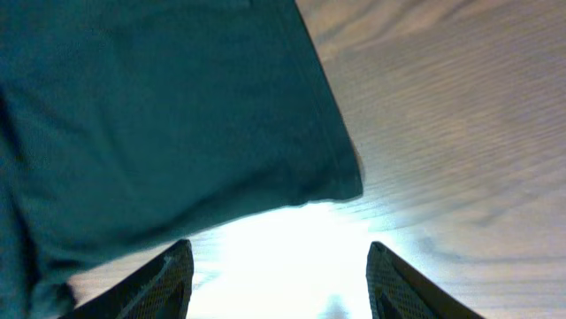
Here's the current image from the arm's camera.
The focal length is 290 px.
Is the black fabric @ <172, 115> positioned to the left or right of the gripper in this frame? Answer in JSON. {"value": "left"}
